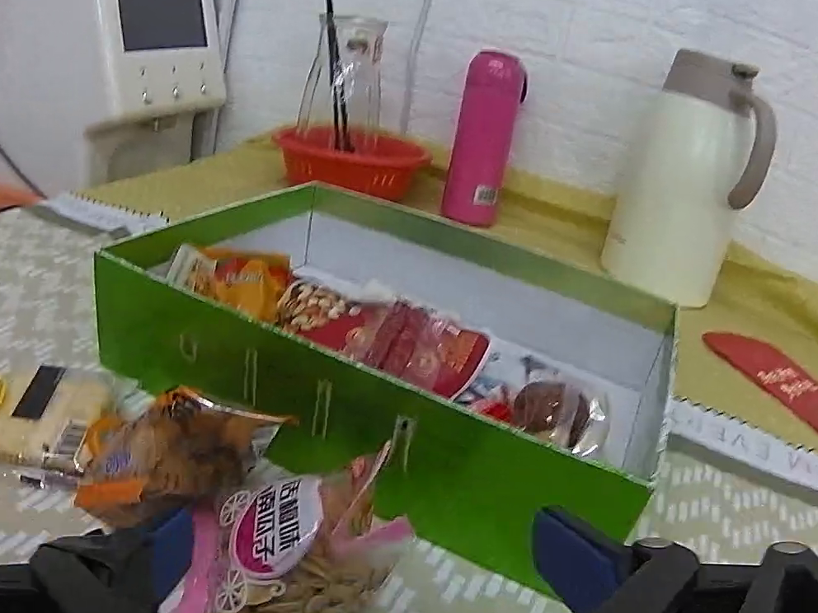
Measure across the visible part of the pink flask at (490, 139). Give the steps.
Actual span ≈ 6.3 cm
Endpoints: (455, 132), (511, 144)
Span in the image = √((511 − 455)² + (144 − 132)²) = 57 px
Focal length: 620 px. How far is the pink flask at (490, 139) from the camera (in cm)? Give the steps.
Depth = focal length × actual span / span in the image = 620 × 6.3 / 57 = 68.5 cm
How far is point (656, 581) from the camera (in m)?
0.080
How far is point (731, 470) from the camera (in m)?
0.325
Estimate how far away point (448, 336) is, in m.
0.315
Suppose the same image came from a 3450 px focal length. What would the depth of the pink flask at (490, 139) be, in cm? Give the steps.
Depth = focal length × actual span / span in the image = 3450 × 6.3 / 57 = 381.3 cm
